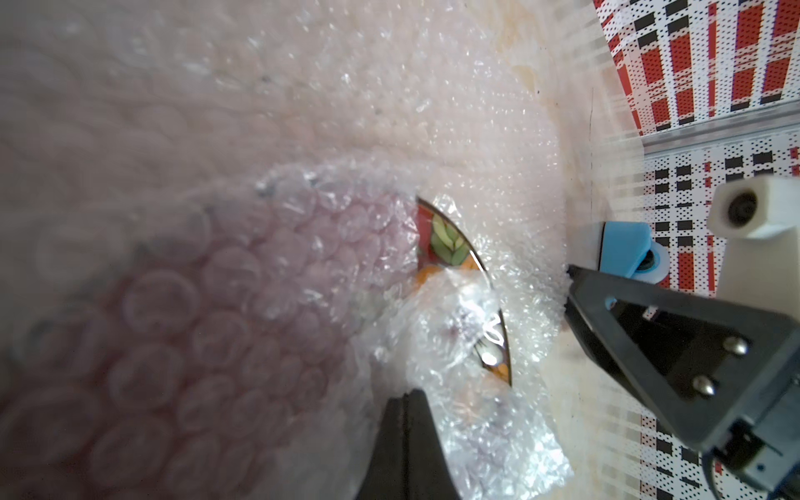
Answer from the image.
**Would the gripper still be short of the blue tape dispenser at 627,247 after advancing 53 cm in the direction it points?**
No

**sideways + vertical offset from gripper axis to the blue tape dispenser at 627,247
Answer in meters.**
0.252 right, 0.053 down

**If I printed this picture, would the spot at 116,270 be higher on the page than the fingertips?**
Yes

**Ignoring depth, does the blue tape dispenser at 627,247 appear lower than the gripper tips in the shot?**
No

